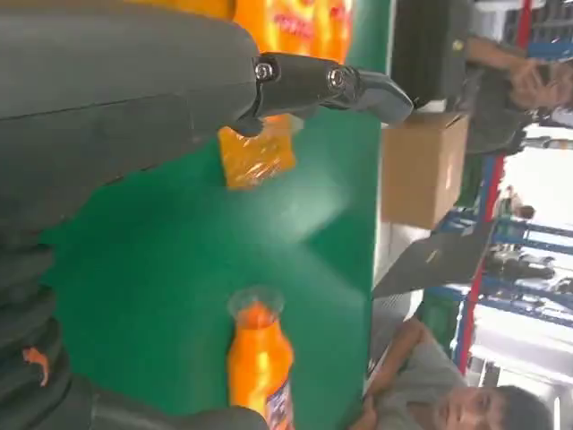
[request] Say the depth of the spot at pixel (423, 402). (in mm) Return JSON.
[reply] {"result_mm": 914}
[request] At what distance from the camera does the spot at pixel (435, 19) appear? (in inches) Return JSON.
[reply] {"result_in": 27.1}
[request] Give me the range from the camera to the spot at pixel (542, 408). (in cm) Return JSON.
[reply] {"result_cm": 71.4}
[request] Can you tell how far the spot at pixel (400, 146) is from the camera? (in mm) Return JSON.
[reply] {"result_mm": 752}
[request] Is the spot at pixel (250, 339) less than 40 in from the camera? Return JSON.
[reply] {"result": true}
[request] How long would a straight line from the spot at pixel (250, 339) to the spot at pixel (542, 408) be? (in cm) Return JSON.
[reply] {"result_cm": 67.5}
